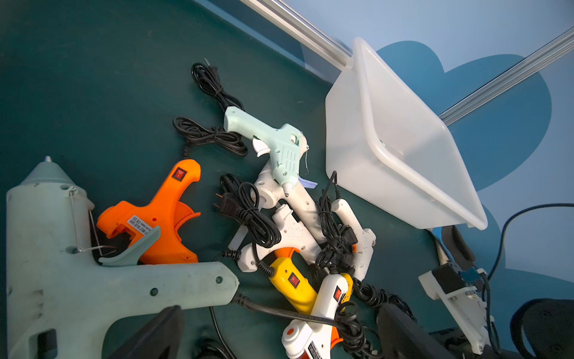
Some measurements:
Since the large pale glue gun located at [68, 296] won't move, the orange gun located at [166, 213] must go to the left in the image to meet it.
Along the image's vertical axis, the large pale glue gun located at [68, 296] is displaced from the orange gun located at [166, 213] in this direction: down.
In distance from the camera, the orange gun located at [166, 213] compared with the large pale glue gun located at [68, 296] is farther.
